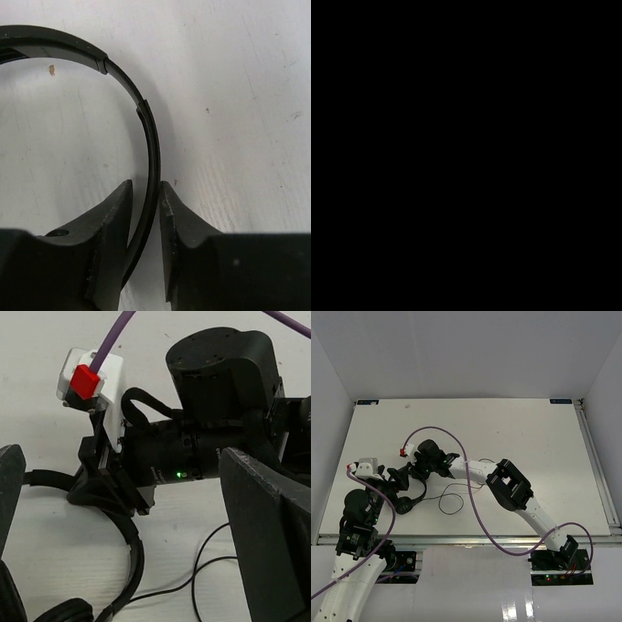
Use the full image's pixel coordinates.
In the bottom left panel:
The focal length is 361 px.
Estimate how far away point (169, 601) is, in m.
0.352
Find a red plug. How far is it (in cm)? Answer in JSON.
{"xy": [85, 381], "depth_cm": 25.5}
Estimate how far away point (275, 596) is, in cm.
9.2
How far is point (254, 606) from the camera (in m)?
0.108
